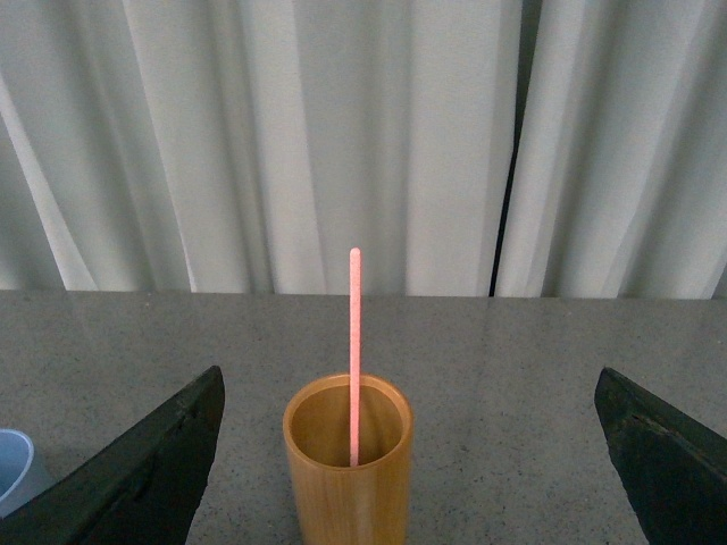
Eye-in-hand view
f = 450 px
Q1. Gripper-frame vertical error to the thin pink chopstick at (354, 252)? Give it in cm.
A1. 6.4 cm down

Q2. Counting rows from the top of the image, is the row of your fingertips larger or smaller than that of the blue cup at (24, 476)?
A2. smaller

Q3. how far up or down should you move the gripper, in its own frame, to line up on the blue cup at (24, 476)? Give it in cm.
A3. 18.0 cm down

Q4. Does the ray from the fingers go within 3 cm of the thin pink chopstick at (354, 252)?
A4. no

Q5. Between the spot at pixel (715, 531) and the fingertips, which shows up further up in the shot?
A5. the fingertips

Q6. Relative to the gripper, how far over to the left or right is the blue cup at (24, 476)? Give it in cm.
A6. 22.3 cm left

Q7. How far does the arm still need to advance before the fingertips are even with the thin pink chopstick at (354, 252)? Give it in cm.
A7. 18.9 cm

